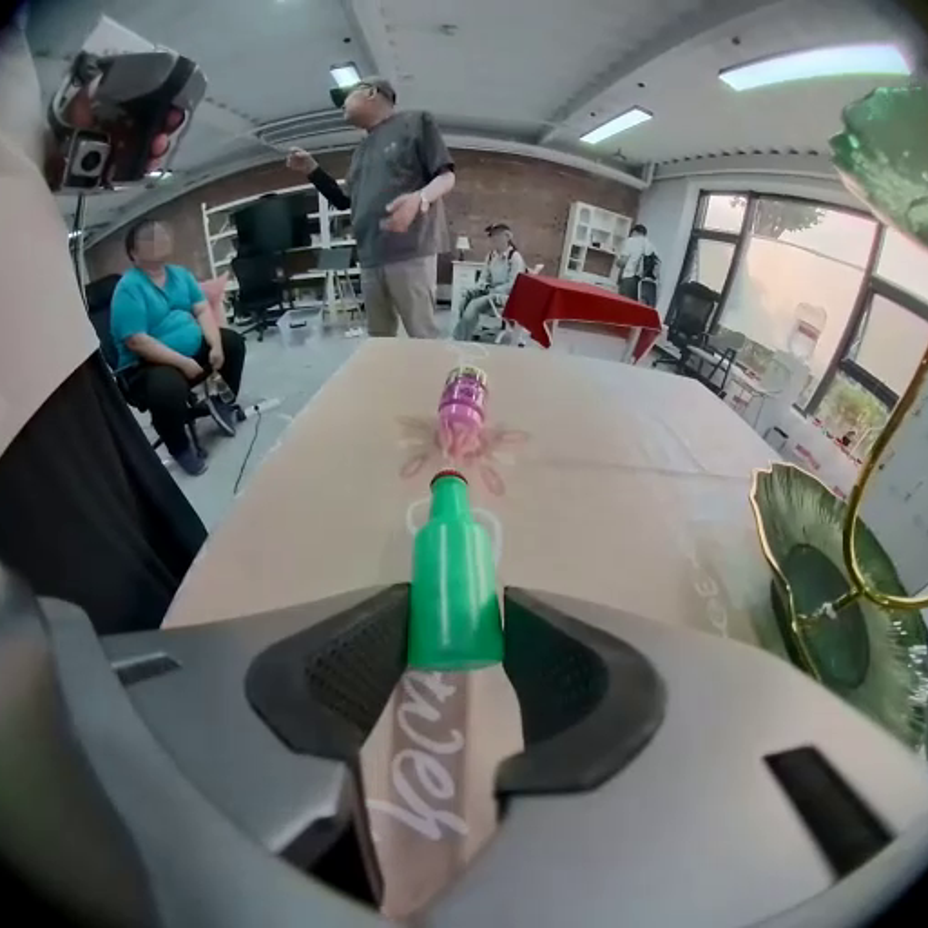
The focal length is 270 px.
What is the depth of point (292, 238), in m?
2.903
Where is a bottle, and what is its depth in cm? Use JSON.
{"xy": [455, 617], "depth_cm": 8.8}
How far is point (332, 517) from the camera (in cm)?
15.7
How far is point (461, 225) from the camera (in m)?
3.440
